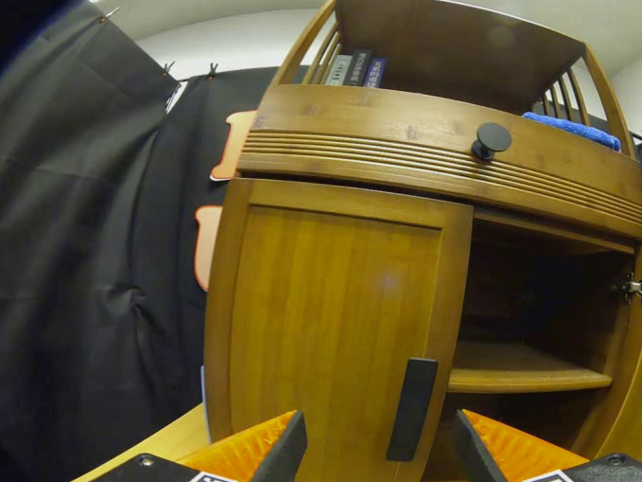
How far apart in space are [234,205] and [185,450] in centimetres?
59.3

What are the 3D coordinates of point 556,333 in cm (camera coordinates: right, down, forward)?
(41.7, 18.5, 39.6)

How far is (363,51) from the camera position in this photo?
1.830 feet

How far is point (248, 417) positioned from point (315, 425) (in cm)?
8.0

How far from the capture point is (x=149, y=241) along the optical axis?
3.033ft

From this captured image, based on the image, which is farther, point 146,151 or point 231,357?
point 146,151

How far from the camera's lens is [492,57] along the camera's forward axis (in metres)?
0.526

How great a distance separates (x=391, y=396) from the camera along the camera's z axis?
0.269m

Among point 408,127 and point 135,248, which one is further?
point 135,248

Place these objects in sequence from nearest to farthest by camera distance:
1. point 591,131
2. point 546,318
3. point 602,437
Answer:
1. point 602,437
2. point 591,131
3. point 546,318

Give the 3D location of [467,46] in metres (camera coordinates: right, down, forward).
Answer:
(0.310, -0.549, 0.525)

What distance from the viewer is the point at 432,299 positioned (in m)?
0.278

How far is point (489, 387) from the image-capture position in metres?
0.266

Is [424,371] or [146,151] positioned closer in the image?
[424,371]

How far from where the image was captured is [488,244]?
1.831 ft

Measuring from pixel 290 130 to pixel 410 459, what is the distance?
435mm

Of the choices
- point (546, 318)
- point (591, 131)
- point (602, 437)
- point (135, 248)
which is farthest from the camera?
point (135, 248)

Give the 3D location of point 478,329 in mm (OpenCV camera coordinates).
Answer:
(328, 210, 547)

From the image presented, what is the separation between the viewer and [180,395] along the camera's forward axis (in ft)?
3.032

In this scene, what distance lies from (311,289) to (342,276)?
3.5 centimetres

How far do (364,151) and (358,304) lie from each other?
0.184 m

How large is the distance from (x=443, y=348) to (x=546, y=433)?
0.385 meters

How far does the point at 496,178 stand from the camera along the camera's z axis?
0.932 feet
